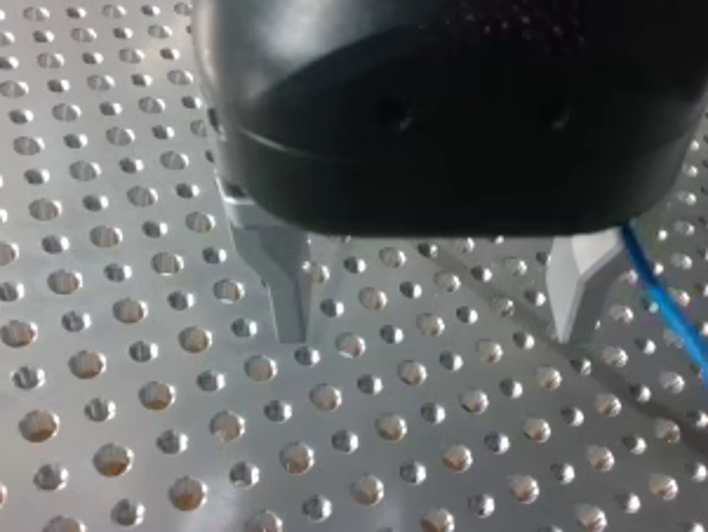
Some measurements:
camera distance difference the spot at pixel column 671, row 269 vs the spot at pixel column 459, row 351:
5 cm
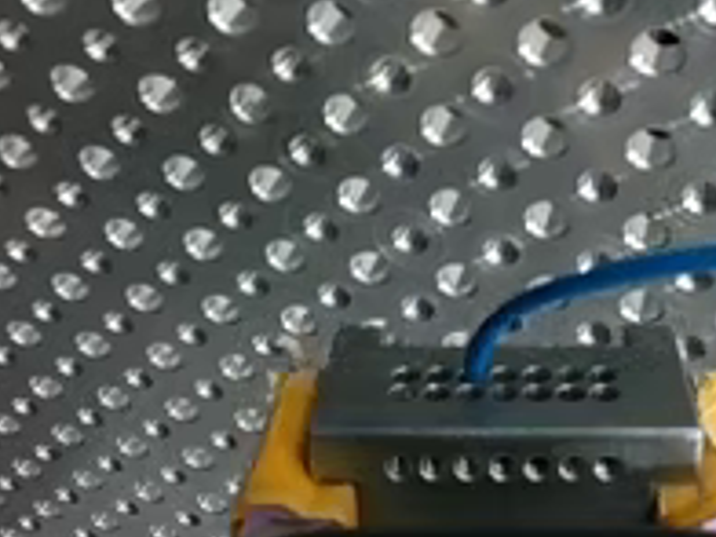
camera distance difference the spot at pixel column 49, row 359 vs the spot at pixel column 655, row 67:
12 cm
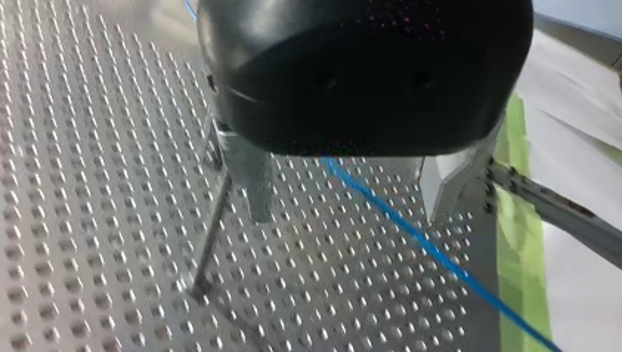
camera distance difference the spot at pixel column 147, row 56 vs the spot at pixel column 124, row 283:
17 cm
